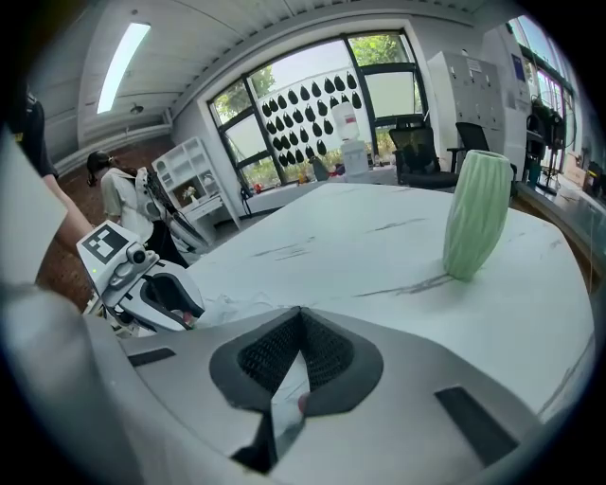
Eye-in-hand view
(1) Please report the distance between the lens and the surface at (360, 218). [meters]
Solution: Estimated at 0.28 m.
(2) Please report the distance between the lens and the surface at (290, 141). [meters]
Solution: Estimated at 2.18 m.
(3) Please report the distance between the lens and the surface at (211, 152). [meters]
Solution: Estimated at 2.27 m.
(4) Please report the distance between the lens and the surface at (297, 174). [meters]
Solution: Estimated at 2.53 m.
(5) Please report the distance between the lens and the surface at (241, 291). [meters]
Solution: Estimated at 0.21 m.
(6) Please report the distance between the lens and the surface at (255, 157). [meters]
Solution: Estimated at 2.49 m.
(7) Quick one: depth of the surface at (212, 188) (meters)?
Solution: The depth is 2.37 m.
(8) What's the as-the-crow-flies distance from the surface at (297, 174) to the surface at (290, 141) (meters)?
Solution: roughly 0.61 m
